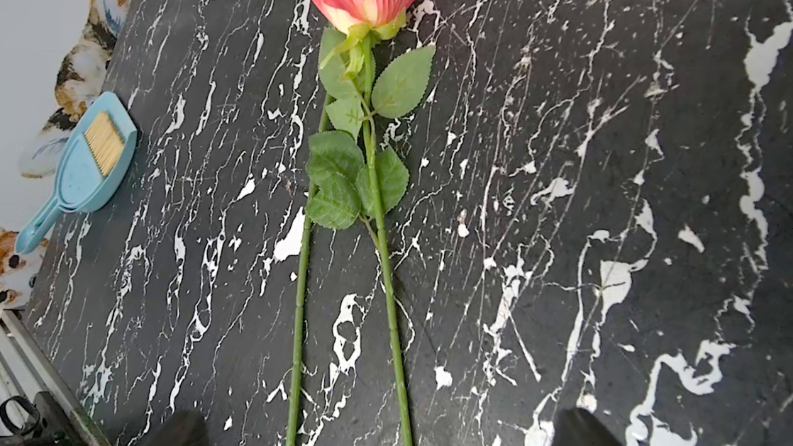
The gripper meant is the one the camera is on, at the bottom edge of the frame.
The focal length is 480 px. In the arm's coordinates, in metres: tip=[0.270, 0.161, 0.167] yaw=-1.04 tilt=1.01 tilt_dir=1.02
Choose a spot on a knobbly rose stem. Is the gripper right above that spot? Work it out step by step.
Knobbly rose stem: at (370, 135)
Going straight down, the gripper lands at: (593, 398)
Gap right in the image ≈ -0.118 m
Gap up in the image ≈ 0.145 m
Image right, in the arm's axes = (cos(yaw), sin(yaw)) = (cos(-1.04), sin(-1.04)) = (0.506, -0.862)
Image up, in the arm's axes = (-sin(yaw), cos(yaw)) = (0.862, 0.506)
Move = gap right × image right + gap up × image up = -0.118 × (0.506, -0.862) + 0.145 × (0.862, 0.506) = (0.065, 0.175) m
New position = tip + move = (0.270, 0.161) + (0.065, 0.175) = (0.335, 0.336) m
Distance to move = √(0.065² + 0.175²) = 0.187 m
Lined up (within 0.02 m)? 0.187 ≥ 0.02, so no
